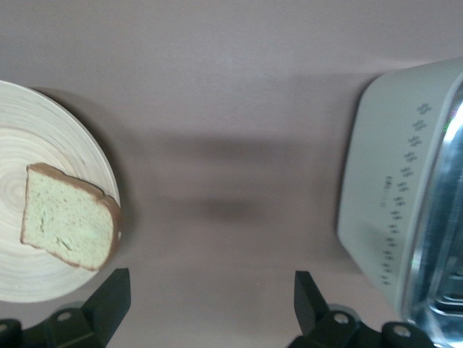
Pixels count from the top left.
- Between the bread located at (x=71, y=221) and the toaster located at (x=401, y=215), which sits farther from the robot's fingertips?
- the bread
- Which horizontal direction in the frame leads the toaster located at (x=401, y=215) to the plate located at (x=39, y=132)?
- left
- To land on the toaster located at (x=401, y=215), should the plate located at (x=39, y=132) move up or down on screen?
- down
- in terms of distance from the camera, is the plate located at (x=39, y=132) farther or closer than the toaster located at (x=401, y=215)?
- farther
